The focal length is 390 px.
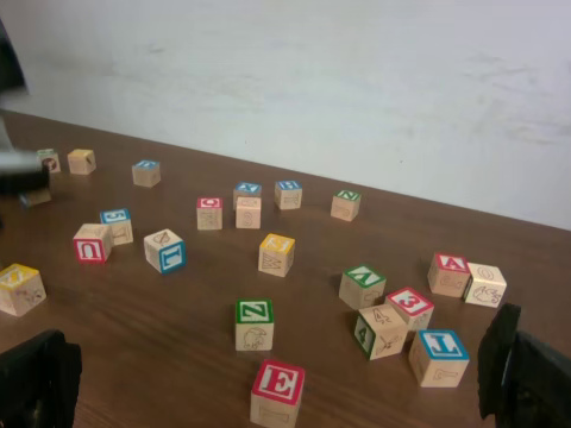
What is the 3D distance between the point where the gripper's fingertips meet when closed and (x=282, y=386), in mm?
181

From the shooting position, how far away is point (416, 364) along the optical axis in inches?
12.22

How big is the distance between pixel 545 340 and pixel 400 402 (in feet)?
0.558

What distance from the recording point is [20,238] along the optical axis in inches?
16.93

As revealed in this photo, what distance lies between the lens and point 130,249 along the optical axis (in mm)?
430

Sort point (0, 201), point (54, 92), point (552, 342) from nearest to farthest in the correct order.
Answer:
1. point (552, 342)
2. point (0, 201)
3. point (54, 92)

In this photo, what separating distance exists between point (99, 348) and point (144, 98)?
1.813ft

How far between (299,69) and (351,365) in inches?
17.73

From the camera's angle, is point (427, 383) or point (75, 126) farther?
point (75, 126)

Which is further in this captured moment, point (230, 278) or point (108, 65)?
point (108, 65)

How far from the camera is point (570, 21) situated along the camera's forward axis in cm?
46.4

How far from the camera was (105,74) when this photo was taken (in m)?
0.738

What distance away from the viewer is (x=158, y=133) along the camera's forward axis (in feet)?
2.461

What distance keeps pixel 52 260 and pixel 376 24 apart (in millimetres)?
506

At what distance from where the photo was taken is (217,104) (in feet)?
2.220

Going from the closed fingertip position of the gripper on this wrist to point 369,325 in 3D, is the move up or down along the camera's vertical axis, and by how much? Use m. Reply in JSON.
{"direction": "down", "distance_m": 0.055}

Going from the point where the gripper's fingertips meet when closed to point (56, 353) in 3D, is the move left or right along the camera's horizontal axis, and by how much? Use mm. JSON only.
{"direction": "left", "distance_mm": 43}

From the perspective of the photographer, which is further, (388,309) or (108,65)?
(108,65)

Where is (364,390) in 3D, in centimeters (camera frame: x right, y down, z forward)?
(5.9, 13.4, 29.6)

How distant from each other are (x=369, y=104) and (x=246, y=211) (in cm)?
25.8

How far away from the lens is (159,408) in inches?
10.45

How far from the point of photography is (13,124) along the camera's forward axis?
79.6 centimetres

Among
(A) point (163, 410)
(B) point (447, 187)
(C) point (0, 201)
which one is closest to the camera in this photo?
(A) point (163, 410)

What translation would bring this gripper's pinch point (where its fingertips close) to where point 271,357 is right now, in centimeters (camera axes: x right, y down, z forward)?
(-0.5, 8.3, 22.1)

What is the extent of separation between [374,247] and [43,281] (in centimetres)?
36.6

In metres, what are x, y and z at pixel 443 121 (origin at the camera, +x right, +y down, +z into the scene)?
(0.222, -0.130, 0.559)

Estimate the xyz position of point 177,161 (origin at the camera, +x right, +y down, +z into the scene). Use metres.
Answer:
(-0.193, -0.094, 0.678)
